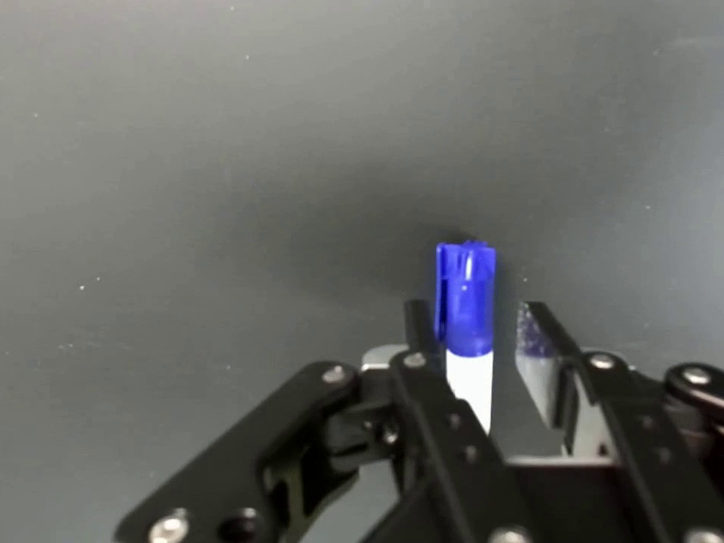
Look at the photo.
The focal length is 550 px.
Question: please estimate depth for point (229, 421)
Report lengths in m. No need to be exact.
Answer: 0.22m

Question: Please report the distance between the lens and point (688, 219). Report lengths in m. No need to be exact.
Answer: 0.18m

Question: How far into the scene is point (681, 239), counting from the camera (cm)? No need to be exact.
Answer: 18cm

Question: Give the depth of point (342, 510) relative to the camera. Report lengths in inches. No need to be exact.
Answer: 9in

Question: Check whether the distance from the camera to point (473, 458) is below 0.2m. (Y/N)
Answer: Y

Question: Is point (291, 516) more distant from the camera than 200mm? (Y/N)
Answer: N

